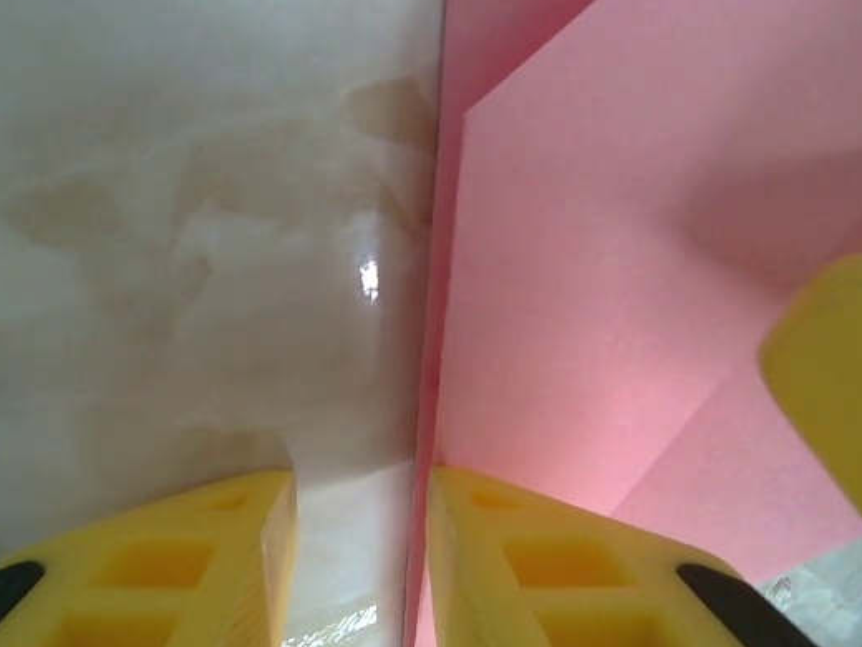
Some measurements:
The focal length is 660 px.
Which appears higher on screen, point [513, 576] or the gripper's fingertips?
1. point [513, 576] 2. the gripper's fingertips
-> 2. the gripper's fingertips
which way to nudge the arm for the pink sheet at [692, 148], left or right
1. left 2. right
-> 2. right
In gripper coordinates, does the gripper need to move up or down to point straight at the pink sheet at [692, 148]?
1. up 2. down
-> 1. up
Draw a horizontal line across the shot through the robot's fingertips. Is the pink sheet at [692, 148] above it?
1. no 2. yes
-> 2. yes
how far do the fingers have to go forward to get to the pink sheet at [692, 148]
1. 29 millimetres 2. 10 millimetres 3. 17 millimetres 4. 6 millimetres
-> 1. 29 millimetres
